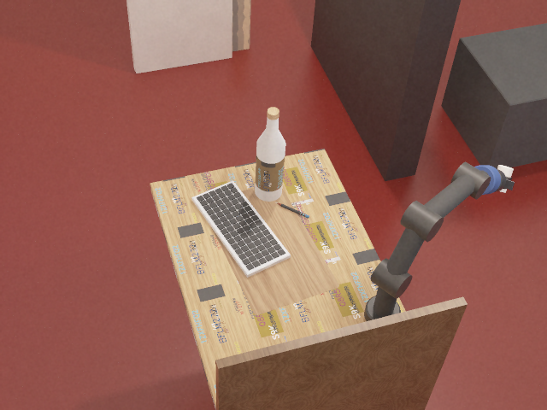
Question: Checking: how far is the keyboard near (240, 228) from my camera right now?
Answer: approx. 2.13 metres

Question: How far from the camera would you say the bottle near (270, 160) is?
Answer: approx. 2.09 metres

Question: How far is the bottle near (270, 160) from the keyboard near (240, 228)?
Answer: approx. 0.20 metres

